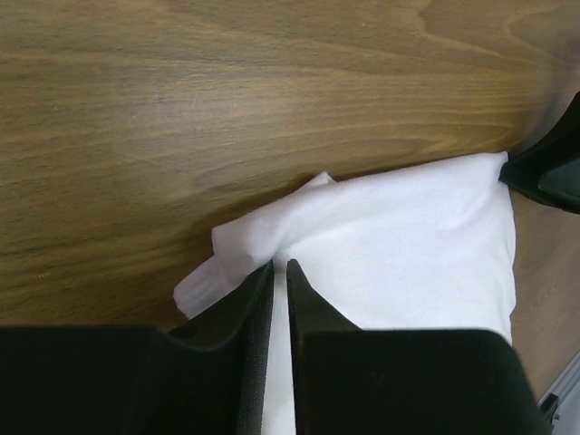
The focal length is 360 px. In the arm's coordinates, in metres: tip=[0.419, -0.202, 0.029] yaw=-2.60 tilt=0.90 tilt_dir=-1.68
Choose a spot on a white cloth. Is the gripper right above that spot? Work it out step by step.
White cloth: at (408, 248)
Spot straight below the gripper: (261, 259)
Error right in the picture ≈ 0.096 m
Error up in the picture ≈ -0.010 m (as if seen from straight overhead; perspective puts the point's pixel above the landing spot)
Picture right, in the arm's axes = (cos(yaw), sin(yaw)) = (cos(-2.60), sin(-2.60)) = (-0.857, -0.516)
Picture up, in the arm's axes = (-sin(yaw), cos(yaw)) = (0.516, -0.857)
Move = error right × picture right + error up × picture up = 0.096 × (-0.857, -0.516) + (-0.010) × (0.516, -0.857) = (-0.087, -0.041) m
New position = tip + move = (0.419, -0.202) + (-0.087, -0.041) = (0.332, -0.243) m
Length of the move = √((-0.087)² + (-0.041)²) = 0.096 m
Lined up (within 0.02 m)? 0.096 ≥ 0.02, so no
